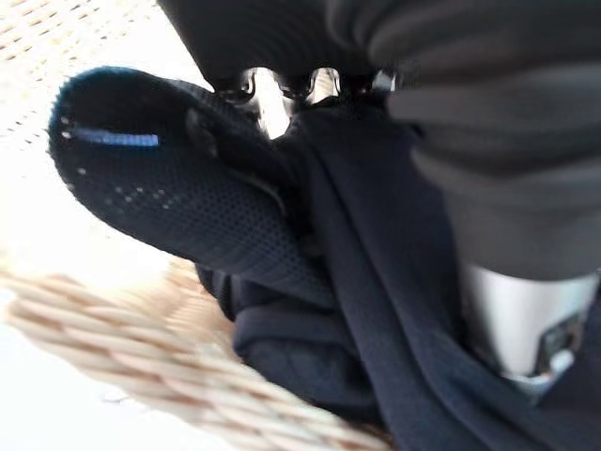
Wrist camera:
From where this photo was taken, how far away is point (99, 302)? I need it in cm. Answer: ~10.4 cm
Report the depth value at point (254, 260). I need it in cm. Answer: ~8.2 cm
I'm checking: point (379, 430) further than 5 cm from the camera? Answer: Yes
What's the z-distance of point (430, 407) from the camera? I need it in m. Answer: ~0.077 m
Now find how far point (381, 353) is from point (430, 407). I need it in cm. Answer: ~1.7 cm
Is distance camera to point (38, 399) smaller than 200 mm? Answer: Yes
